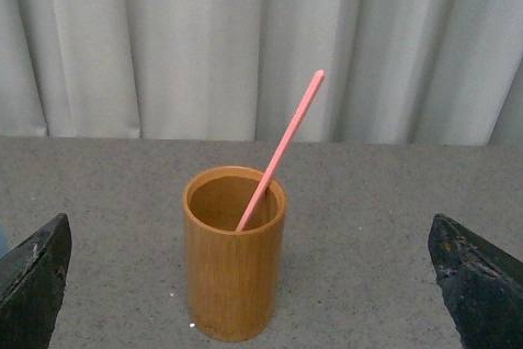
How far are the pincers' tips from the chopstick at x=282, y=150, in cm?
Answer: about 25.5 cm
